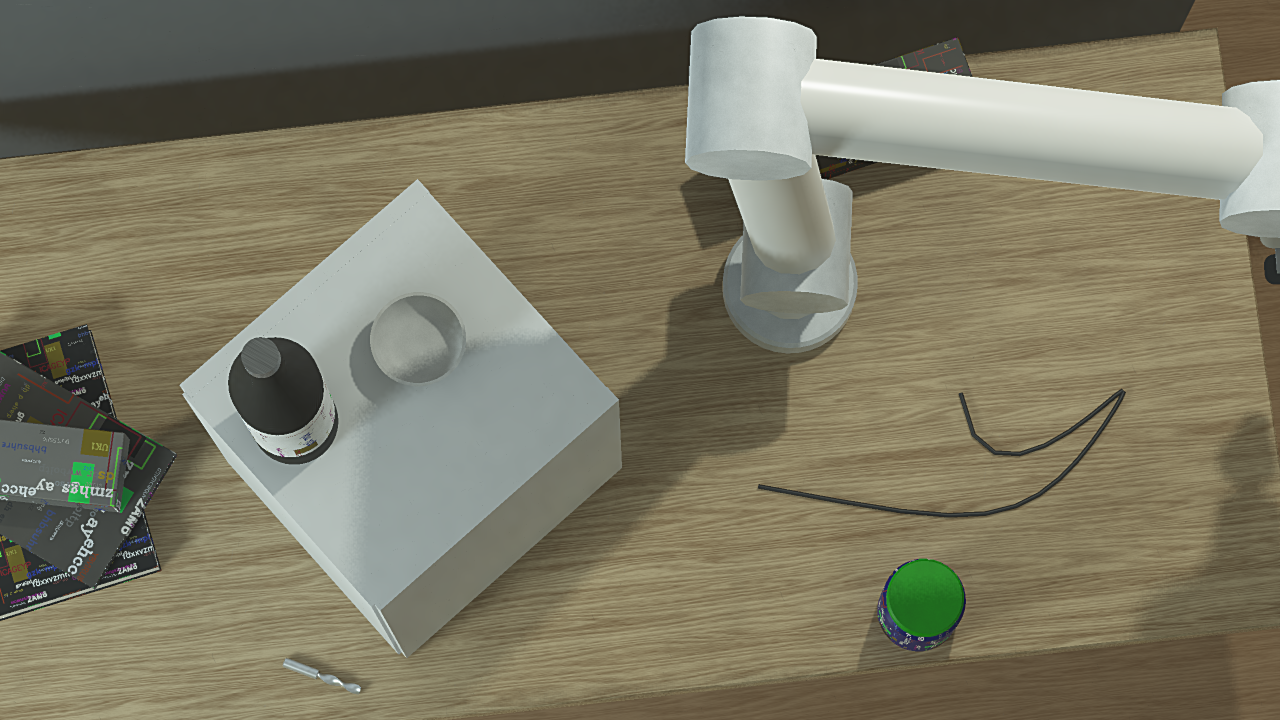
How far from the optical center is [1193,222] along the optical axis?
3709mm

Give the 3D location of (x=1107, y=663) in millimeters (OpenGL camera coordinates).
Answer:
(528, -343, -4280)

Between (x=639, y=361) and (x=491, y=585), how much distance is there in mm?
262

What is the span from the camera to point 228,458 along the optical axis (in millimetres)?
3560

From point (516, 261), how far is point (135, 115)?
472 mm

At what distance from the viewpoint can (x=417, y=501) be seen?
3291 millimetres

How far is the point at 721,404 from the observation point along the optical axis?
3.68 meters

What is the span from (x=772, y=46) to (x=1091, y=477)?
2.791ft

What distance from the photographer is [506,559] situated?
358.8cm

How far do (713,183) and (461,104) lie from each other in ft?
1.30

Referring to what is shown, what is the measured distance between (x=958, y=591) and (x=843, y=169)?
0.45 metres

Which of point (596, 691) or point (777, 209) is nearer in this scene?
point (777, 209)

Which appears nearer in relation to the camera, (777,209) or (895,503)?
(777,209)

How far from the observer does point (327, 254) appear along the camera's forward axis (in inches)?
145.90

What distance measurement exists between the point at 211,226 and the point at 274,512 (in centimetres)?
30.6

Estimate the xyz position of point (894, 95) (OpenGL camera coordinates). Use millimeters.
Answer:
(201, 209, -2993)

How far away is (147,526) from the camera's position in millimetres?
3654

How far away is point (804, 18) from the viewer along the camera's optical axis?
3.82 metres

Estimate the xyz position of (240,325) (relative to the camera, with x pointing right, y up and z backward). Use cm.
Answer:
(-38.9, 3.4, -369.3)

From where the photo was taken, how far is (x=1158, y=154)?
303.6 cm
